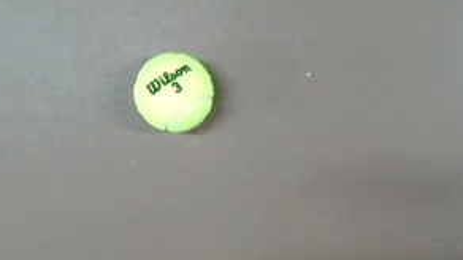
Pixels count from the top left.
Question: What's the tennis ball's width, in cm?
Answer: 6.7

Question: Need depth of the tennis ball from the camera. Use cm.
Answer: 51.2

